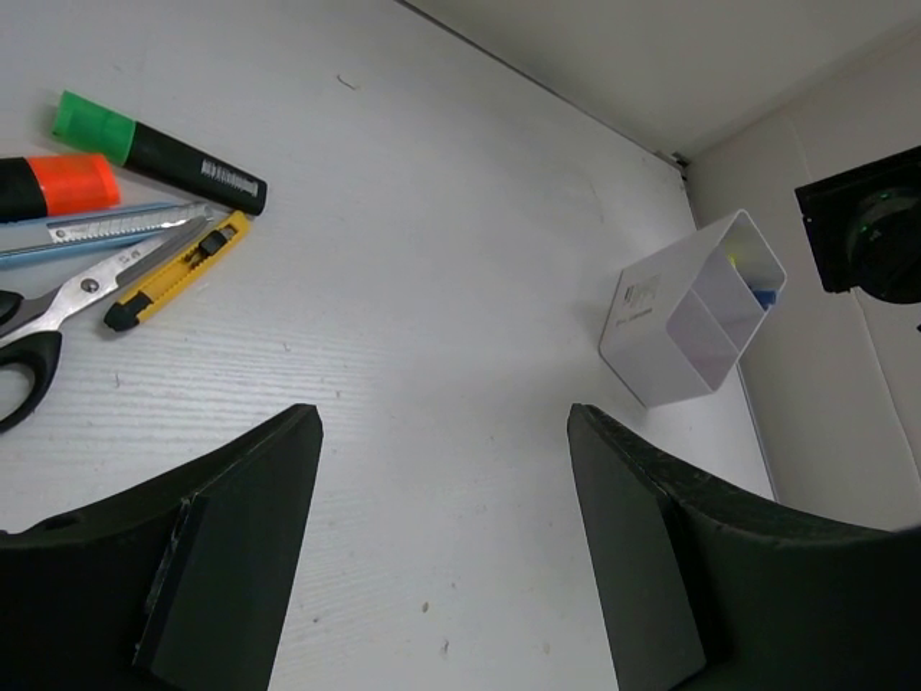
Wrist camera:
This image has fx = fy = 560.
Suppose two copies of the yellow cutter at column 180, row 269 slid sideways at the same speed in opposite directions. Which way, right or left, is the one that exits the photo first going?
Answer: left
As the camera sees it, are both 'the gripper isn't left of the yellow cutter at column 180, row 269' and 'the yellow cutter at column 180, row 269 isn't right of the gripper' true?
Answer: yes
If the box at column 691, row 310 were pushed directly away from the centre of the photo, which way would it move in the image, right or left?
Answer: right
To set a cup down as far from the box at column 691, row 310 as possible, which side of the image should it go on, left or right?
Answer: left
